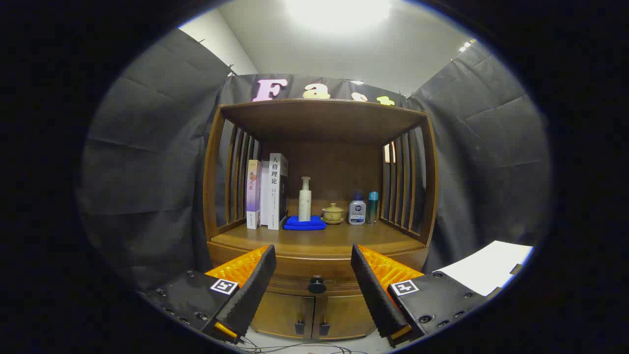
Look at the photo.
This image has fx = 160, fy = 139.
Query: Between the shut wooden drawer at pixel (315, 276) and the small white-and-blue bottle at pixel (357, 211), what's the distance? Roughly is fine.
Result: Best guess: 0.33m.
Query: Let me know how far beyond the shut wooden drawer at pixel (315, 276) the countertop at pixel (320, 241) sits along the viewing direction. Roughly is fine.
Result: About 0.10m further away.
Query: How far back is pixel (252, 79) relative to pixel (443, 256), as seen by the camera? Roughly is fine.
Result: Pixel (252, 79) sits 0.33m further back.
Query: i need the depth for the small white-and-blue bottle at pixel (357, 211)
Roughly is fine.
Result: I'd estimate 0.57m.
